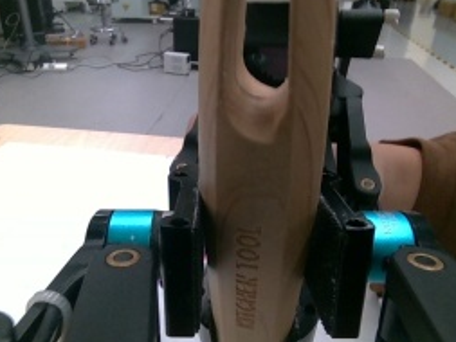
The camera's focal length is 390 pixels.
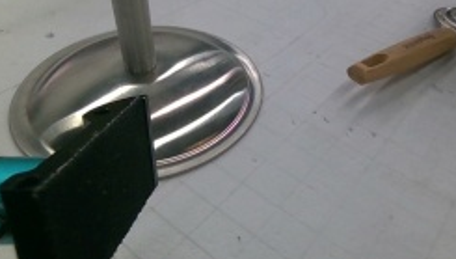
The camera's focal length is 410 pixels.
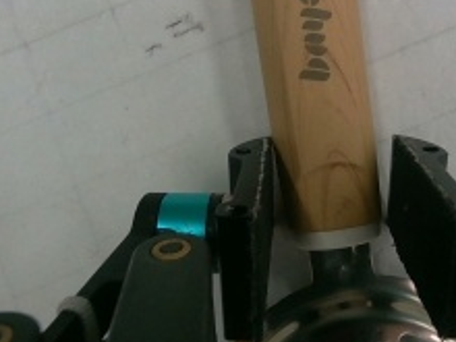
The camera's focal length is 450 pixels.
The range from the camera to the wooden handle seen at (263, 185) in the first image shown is 0.3ft.
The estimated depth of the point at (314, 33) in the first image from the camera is 0.2ft.
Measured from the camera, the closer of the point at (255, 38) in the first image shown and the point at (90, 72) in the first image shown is the point at (255, 38) in the first image shown.
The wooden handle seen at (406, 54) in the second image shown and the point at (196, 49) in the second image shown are 0.5ft apart.
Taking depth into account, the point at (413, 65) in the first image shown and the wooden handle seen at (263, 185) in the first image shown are 12.6ft apart.
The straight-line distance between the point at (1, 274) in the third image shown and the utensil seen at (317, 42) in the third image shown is 0.3ft.
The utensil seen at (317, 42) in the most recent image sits 0.3ft from the camera.
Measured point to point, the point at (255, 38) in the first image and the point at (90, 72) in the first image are 10.5ft apart.
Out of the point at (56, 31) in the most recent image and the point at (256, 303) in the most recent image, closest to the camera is the point at (256, 303) in the most recent image.
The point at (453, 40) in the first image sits 14.3ft from the camera.
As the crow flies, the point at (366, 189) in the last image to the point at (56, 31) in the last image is 0.3ft.
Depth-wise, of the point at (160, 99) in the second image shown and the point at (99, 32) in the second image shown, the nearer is the point at (160, 99) in the second image shown.
